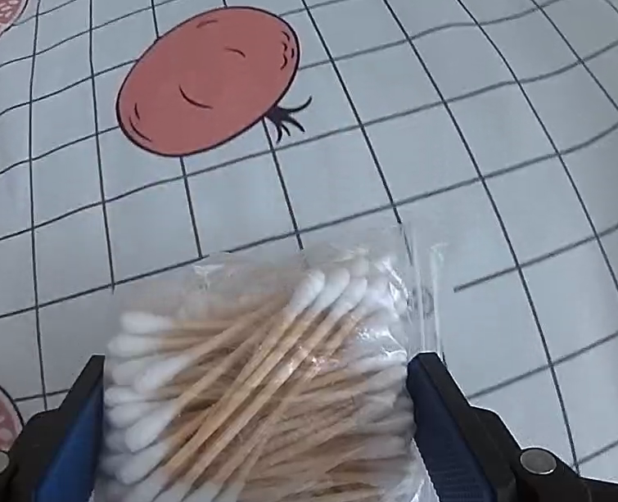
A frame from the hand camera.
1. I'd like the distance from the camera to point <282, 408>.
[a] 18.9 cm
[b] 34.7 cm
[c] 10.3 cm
[c]
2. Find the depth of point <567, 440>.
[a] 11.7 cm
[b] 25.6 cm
[a]
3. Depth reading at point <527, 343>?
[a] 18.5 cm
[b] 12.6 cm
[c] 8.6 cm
[b]
